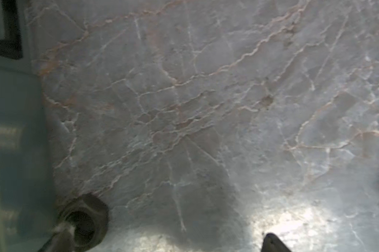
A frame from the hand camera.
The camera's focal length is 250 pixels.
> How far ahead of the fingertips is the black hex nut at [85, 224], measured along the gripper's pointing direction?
approx. 2.0 centimeters
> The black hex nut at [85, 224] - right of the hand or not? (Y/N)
N
